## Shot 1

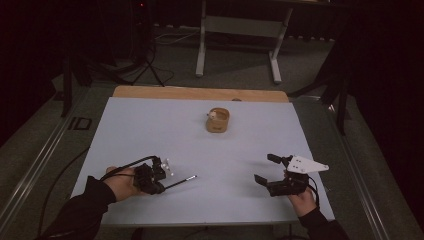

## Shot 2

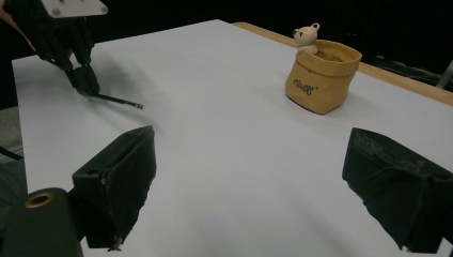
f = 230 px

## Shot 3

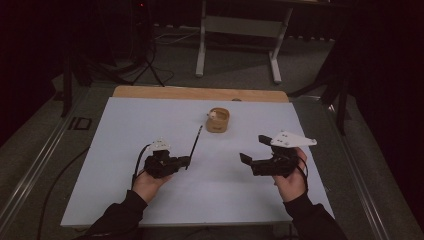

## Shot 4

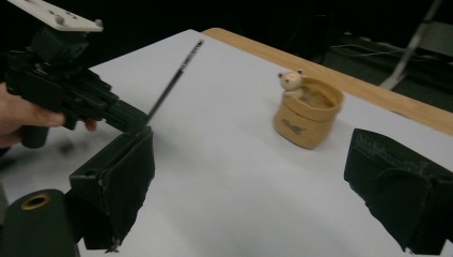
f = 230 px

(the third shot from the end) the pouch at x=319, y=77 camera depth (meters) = 0.288
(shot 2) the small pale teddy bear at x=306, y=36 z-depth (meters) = 0.285
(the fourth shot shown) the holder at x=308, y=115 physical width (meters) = 0.075
